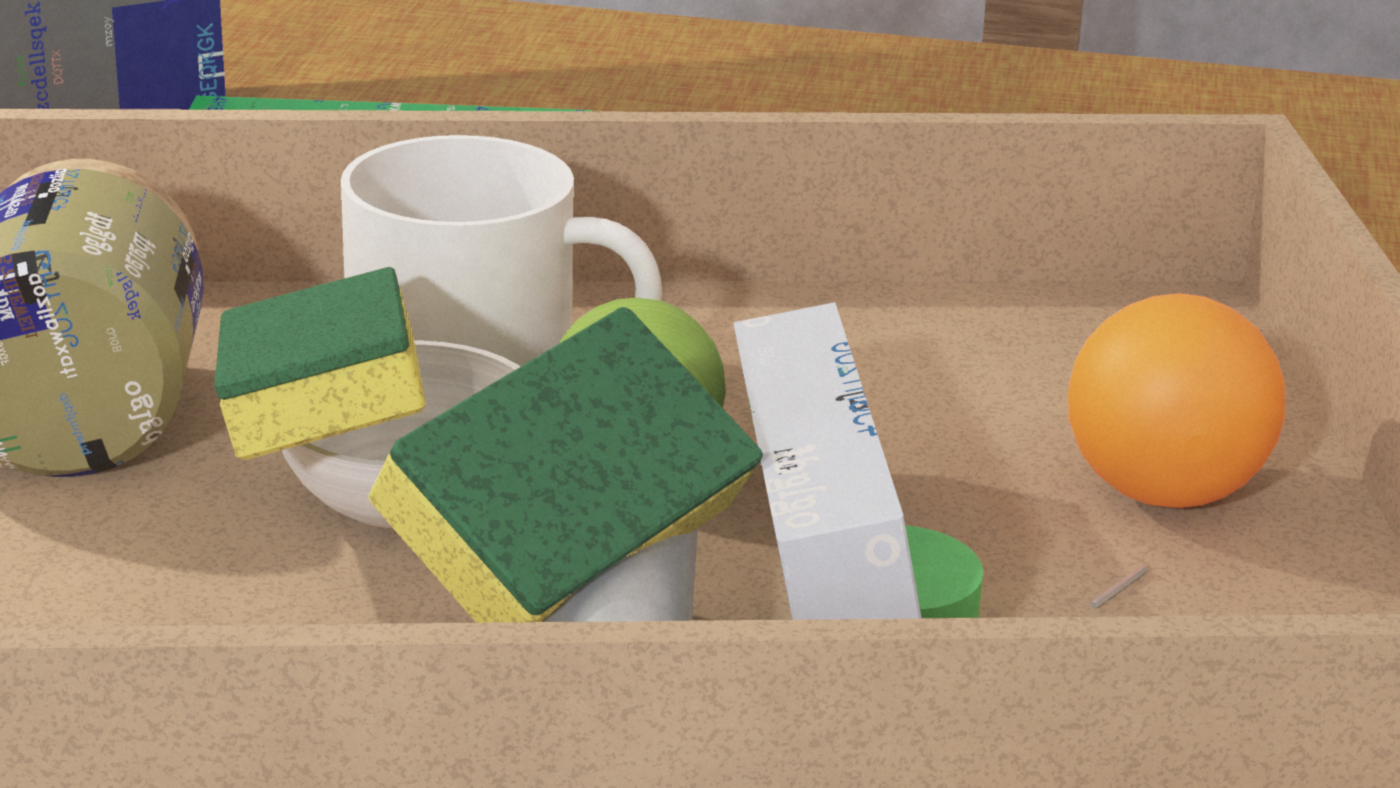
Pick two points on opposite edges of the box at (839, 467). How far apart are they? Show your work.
Actual size ≈ 3.7 cm
Edges: (765, 482), (884, 459)
Size in pixels = √((884 − 765)² + (482 − 459)²) = 121 px
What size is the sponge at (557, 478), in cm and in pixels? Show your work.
Actual size ≈ 10.7 cm
Edges: (421, 559), (705, 390)
Size in pixels = √((705 − 421)² + (559 − 390)²) = 330 px
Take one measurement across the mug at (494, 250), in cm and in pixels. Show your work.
Actual size ≈ 11.2 cm
Edges: (344, 256), (646, 245)
Size in pixels = √((646 − 344)² + (256 − 245)²) = 302 px
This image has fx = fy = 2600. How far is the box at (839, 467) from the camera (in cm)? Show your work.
Depth = focal length × actual size / size in pixels = 2600 × 3.7 / 121 = 79.5 cm
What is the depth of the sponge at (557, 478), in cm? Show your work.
Depth = focal length × actual size / size in pixels = 2600 × 10.7 / 330 = 84.3 cm
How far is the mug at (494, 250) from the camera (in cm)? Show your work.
Depth = focal length × actual size / size in pixels = 2600 × 11.2 / 302 = 96.4 cm
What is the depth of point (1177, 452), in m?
0.898
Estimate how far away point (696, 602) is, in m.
0.871
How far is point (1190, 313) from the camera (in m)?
0.906
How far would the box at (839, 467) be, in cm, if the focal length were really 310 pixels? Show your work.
Depth = focal length × actual size / size in pixels = 310 × 3.7 / 121 = 9.5 cm
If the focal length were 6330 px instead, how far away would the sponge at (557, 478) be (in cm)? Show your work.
Depth = focal length × actual size / size in pixels = 6330 × 10.7 / 330 = 205.2 cm
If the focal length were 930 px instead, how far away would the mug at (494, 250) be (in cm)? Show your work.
Depth = focal length × actual size / size in pixels = 930 × 11.2 / 302 = 34.5 cm
